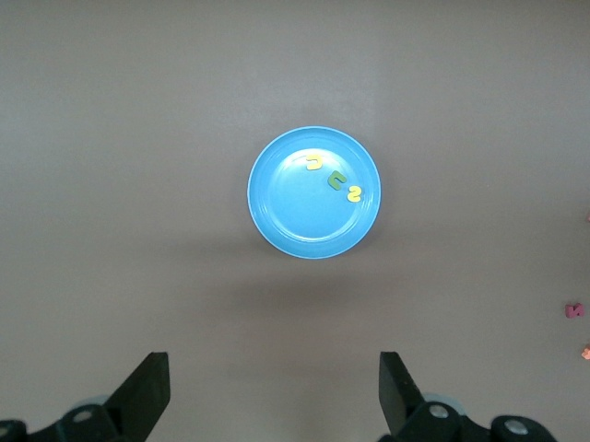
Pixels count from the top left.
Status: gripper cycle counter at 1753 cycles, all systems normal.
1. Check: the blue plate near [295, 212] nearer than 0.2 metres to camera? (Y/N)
N
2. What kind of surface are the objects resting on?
A plain, smooth greyish surface.
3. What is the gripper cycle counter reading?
1753 cycles
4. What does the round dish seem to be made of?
It seems to be made of shiny plastic.
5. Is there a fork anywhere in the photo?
No, there isn't.
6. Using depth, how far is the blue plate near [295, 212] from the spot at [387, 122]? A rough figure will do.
0.19 metres
